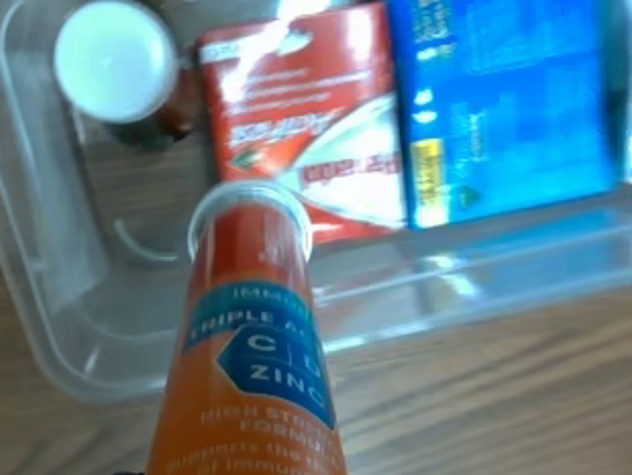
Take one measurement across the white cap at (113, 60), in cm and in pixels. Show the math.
Physical size ~ 3.0 cm
Edges: (56, 60), (176, 60)
Apparent size = 176 - 56 = 120 px
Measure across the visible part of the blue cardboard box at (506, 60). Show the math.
Physical size ~ 7.7 cm
Edges: (399, 76), (601, 46)
Apparent size = sqrt((601 - 399)**2 + (76 - 46)**2) = 204 px
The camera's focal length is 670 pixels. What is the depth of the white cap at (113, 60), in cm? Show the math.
Distance = focal length * physical size / apparent size = 670 * 3.0 / 120 = 16.8 cm
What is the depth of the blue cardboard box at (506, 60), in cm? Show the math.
Distance = focal length * physical size / apparent size = 670 * 7.7 / 204 = 25.3 cm
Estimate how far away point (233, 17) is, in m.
0.270
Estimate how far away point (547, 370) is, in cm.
32.6
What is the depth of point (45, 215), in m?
0.221
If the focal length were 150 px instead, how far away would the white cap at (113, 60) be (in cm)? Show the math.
Distance = focal length * physical size / apparent size = 150 * 3.0 / 120 = 3.8 cm
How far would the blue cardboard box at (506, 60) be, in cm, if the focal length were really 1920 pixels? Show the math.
Distance = focal length * physical size / apparent size = 1920 * 7.7 / 204 = 72.5 cm
